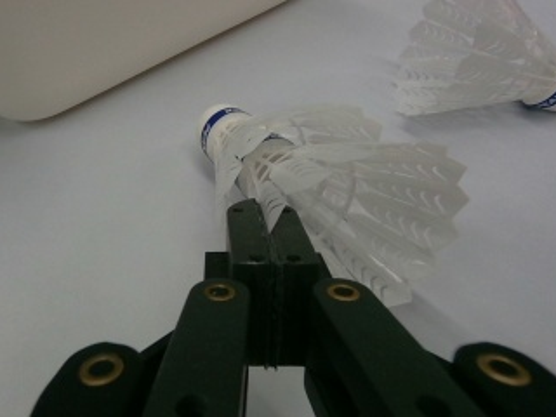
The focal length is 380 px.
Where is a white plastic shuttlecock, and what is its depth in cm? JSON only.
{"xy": [372, 193], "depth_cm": 11.8}
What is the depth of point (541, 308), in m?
0.12
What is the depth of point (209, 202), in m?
0.16
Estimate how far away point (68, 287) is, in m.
0.14
